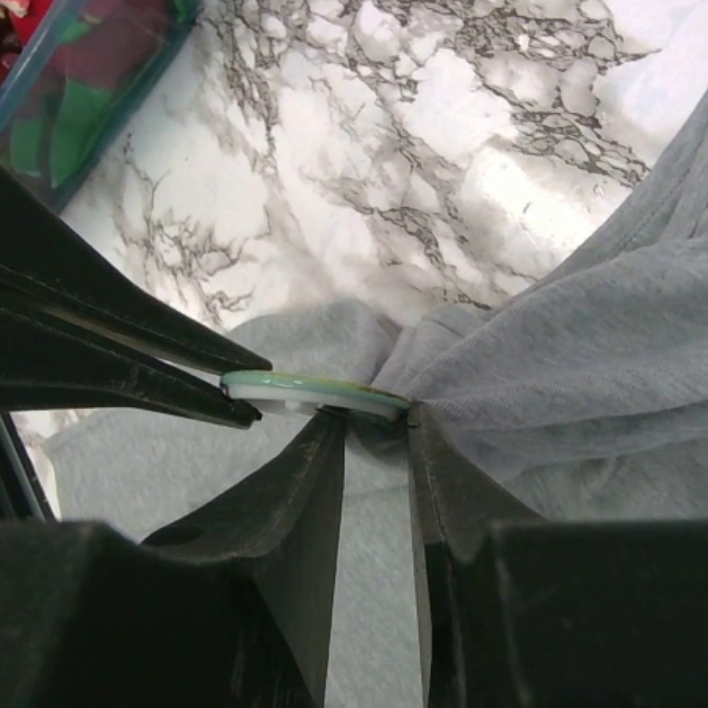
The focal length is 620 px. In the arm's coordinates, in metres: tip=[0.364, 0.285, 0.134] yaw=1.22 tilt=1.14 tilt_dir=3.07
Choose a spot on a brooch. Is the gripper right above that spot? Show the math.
Brooch: pixel (315, 390)
Spot straight below the gripper: (373, 416)
Offset right in the image ≈ 0.000 m
Offset up in the image ≈ 0.004 m
Image right, in the arm's axes = (cos(yaw), sin(yaw)) = (cos(1.22), sin(1.22)) = (0.344, 0.939)
Image up, in the arm's axes = (-sin(yaw), cos(yaw)) = (-0.939, 0.344)
Move = offset right × image right + offset up × image up = 0.000 × (0.344, 0.939) + 0.004 × (-0.939, 0.344) = (-0.004, 0.001) m
Target = tip + move = (0.364, 0.285) + (-0.004, 0.001) = (0.360, 0.286) m
Length of the move = √((-0.004)² + 0.001²) = 0.004 m
Lined up (within 0.02 m)? 0.004 < 0.02, so yes
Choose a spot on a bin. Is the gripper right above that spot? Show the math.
Bin: pixel (88, 60)
Spot straight below the gripper: (373, 416)
Offset right in the image ≈ -0.240 m
Offset up in the image ≈ 0.222 m
Image right, in the arm's axes = (cos(yaw), sin(yaw)) = (cos(1.22), sin(1.22)) = (0.344, 0.939)
Image up, in the arm's axes = (-sin(yaw), cos(yaw)) = (-0.939, 0.344)
Move = offset right × image right + offset up × image up = -0.240 × (0.344, 0.939) + 0.222 × (-0.939, 0.344) = (-0.291, -0.149) m
Target = tip + move = (0.364, 0.285) + (-0.291, -0.149) = (0.073, 0.136) m
Length of the move = √((-0.291)² + (-0.149)²) = 0.327 m
Lined up (within 0.02 m)? 0.327 ≥ 0.02, so no
